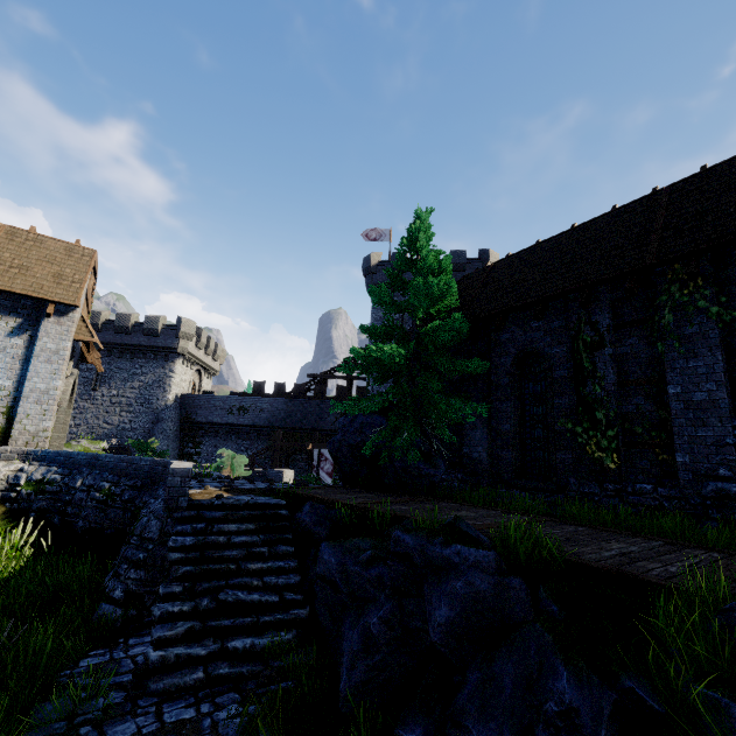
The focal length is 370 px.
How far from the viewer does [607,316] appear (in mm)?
9747

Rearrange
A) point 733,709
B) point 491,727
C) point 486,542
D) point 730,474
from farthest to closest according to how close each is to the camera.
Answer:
point 730,474, point 486,542, point 491,727, point 733,709

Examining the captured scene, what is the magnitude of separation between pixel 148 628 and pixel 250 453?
93.9 ft

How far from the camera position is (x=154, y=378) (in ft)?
111

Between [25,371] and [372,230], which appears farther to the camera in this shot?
[372,230]

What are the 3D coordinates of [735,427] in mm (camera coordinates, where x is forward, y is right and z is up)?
(7425, 7356, -1191)

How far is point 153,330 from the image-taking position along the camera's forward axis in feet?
111

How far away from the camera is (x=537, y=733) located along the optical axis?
8.95ft

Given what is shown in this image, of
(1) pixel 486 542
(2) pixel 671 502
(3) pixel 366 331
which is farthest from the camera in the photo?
(3) pixel 366 331

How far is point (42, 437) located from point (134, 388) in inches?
872

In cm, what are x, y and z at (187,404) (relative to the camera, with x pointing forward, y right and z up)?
(3495, -1687, -338)

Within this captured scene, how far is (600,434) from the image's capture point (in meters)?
9.25

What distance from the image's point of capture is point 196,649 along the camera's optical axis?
203 inches

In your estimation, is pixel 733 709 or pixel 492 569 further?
pixel 492 569

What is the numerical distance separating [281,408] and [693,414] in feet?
98.9

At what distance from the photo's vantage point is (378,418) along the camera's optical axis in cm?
1192

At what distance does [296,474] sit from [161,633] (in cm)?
2866

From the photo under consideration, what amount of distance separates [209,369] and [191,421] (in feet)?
27.6

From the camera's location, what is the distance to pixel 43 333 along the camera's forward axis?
13.8 m

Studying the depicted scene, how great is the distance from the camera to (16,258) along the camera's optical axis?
14.2 m

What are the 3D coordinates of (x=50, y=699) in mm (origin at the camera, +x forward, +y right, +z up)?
(4231, -3593, -3755)

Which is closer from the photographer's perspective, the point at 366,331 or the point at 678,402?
the point at 678,402

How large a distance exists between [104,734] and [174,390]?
33419mm
